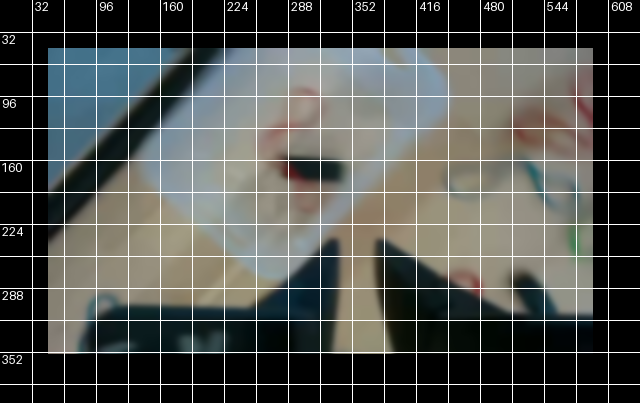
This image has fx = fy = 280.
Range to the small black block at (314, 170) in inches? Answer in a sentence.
The estimated depth of the small black block at (314, 170) from the camera is 10.0 inches.
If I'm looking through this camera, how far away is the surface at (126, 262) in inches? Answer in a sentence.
The surface at (126, 262) appears at a camera distance of 10.7 inches.
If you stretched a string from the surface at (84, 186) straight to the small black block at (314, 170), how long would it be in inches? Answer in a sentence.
A straight line from the surface at (84, 186) to the small black block at (314, 170) would be 8.6 inches long.
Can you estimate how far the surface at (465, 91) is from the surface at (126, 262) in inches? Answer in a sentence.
The surface at (126, 262) and the surface at (465, 91) are 14.9 inches apart.
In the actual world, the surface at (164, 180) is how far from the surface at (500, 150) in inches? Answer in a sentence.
The straight-line distance between the surface at (164, 180) and the surface at (500, 150) is 13.1 inches.
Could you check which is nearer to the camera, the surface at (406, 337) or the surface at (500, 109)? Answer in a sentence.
The surface at (406, 337) and the surface at (500, 109) differ in depth, and the closer of them is the surface at (406, 337).
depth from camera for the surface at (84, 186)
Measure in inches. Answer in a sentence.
As far as I can tell, the surface at (84, 186) is 10.2 inches from the camera.
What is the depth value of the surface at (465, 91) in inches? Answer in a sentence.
The image puts the surface at (465, 91) at a depth of 10.7 inches.
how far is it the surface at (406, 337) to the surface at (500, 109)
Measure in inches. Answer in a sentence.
distance from the surface at (406, 337) to the surface at (500, 109) is roughly 11.3 inches
